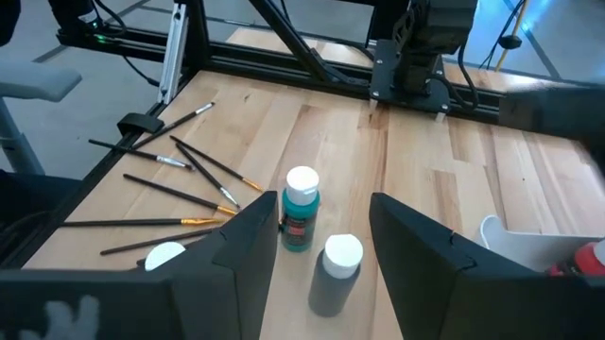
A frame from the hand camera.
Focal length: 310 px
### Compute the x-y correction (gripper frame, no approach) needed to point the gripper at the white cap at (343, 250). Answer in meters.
Shift 0.020 m right and 0.071 m down.

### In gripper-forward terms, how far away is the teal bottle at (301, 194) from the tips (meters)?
The teal bottle at (301, 194): 0.134 m.

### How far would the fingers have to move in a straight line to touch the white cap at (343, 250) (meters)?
0.113 m.

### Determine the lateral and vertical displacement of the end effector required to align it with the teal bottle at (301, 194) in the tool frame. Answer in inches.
Move 0.4 in left and 2.0 in down.

